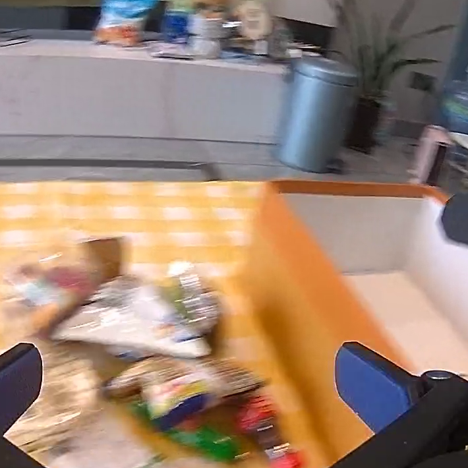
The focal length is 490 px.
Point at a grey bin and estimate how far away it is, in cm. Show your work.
Pixel: (322, 93)
Endpoints: (283, 109), (350, 120)
Apparent size = √((350 - 283)² + (120 - 109)²) = 68 px
True size ≈ 24.4 cm
Distance from the camera = focal length · true size / apparent size = 490 · 24.4 / 68 = 175.8 cm
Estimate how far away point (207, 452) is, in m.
0.298
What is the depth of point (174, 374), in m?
0.312
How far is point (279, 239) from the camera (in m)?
0.393
